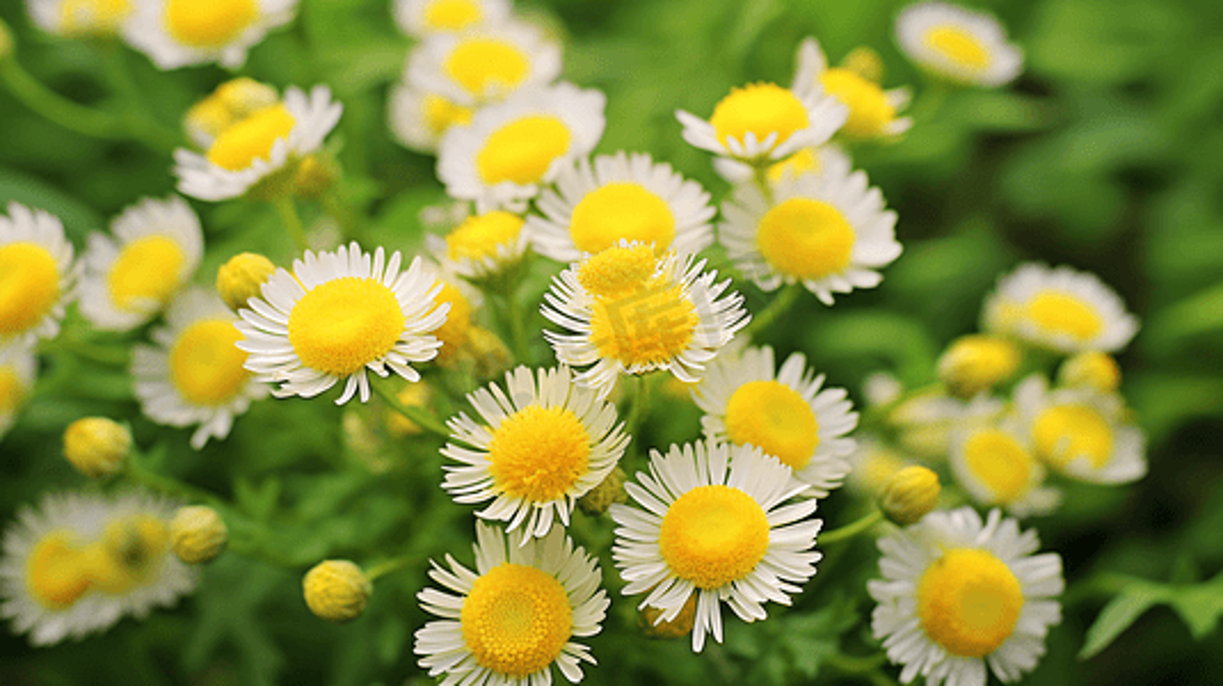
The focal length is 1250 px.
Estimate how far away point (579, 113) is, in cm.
13.6
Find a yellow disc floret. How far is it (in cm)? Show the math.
Position in the image: (346, 325)
Endpoints: (289, 341), (398, 307)
Size in the image = √((398 − 289)² + (341 − 307)²) = 114 px
Actual size ≈ 1.0 cm
Distance from the camera = focal length × actual size / size in the image = 1250 × 1.0 / 114 = 11.0 cm
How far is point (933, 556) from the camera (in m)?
0.122
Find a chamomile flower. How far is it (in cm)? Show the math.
Position in the image: (341, 323)
Endpoints: (238, 346), (444, 307)
Size in the image = √((444 − 238)² + (346 − 307)²) = 210 px
Actual size ≈ 1.9 cm
Distance from the camera = focal length × actual size / size in the image = 1250 × 1.9 / 210 = 11.3 cm
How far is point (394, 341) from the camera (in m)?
0.110
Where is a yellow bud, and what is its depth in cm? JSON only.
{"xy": [977, 364], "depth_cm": 13.9}
